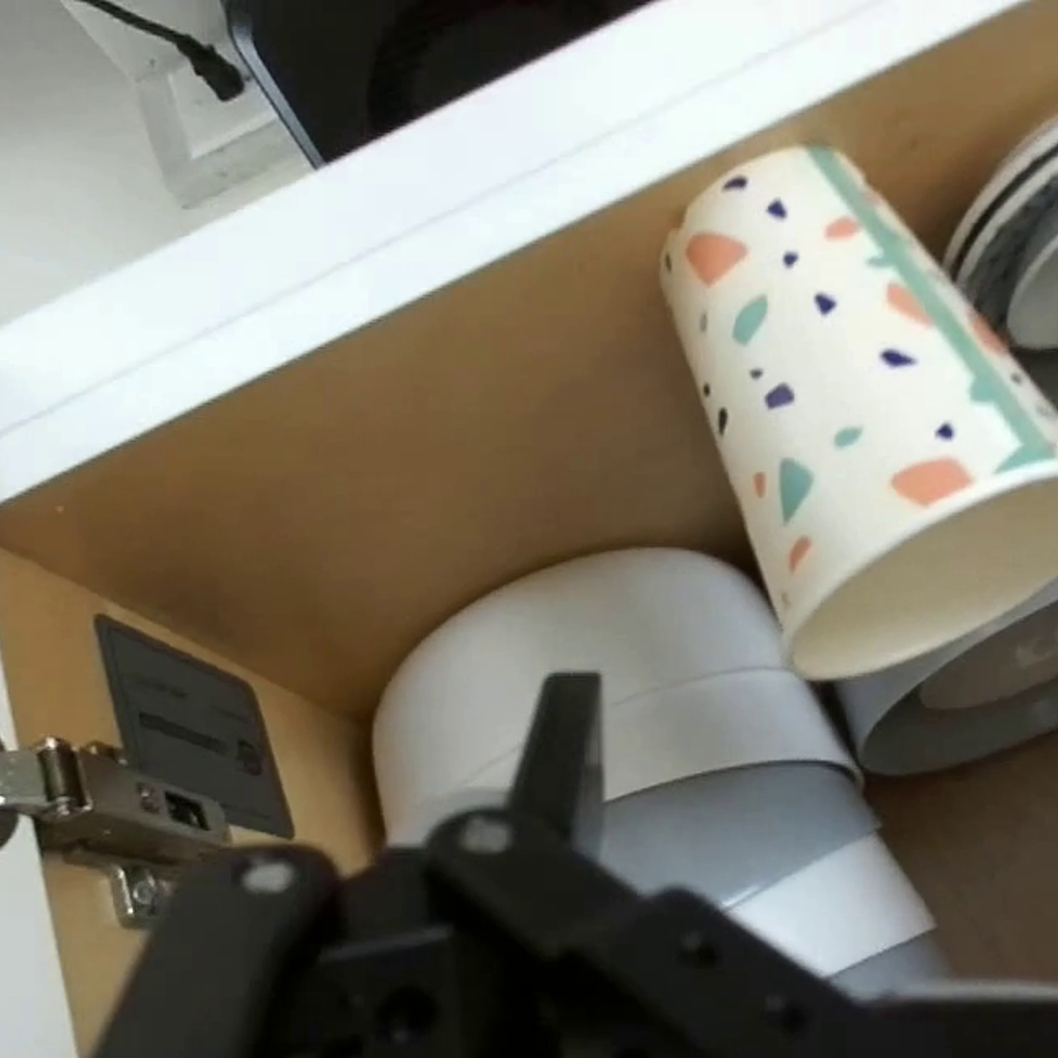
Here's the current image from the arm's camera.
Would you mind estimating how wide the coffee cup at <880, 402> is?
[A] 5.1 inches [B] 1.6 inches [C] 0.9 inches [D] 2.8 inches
[D] 2.8 inches
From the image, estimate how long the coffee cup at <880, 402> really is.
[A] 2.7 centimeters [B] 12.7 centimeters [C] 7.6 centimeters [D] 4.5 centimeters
[B] 12.7 centimeters
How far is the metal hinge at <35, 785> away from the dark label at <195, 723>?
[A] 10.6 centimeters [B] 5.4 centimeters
[A] 10.6 centimeters
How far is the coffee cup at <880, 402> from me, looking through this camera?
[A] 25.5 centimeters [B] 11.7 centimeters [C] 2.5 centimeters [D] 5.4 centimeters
[A] 25.5 centimeters
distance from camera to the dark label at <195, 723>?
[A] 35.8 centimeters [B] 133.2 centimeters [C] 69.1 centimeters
[A] 35.8 centimeters
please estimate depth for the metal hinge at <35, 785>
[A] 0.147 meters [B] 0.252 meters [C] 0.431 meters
[B] 0.252 meters
